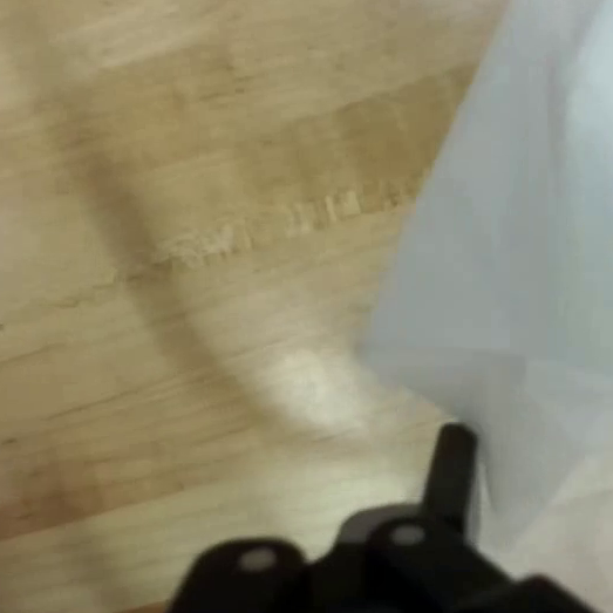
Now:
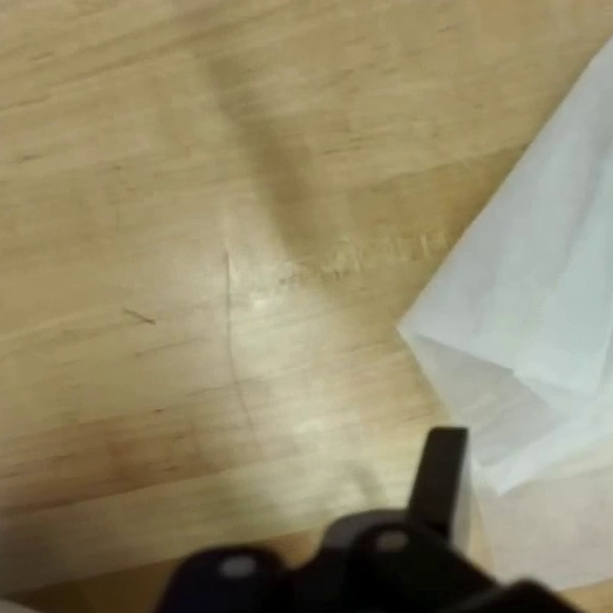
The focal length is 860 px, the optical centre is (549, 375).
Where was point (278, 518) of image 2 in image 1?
[159, 577]
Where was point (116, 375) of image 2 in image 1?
out of view
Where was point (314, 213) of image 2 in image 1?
[192, 177]
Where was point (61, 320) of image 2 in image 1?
out of view
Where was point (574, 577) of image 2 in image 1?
out of view
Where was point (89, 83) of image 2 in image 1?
out of view
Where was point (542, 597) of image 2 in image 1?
on the gripper
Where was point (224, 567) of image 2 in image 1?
on the gripper
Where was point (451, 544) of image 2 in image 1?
on the gripper
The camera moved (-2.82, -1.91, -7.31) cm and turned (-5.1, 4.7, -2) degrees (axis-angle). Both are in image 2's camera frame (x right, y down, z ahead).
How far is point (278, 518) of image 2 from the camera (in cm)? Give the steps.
Match in image 1: (159, 577)
Lens distortion: small
Corrected for the turn = (159, 577) rotated by (5.1, -4.7, 2) degrees = (72, 489)
Parallax in x = 72 - 278 = -206 px
Pixels from centre = 72 - 549 = -477 px
Depth = (focal length * move right - pixels from centre * move ahead) / parallax = (860 * (-2.82) - (-477) * (-7.31)) / (-206) = (-2425.2 - 3486.87) / (-206) = -5912.07 / (-206) = 28.7 cm
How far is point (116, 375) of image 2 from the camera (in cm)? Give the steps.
Match in image 1: out of view, so can't triangulate
Depth: about 28.4 cm
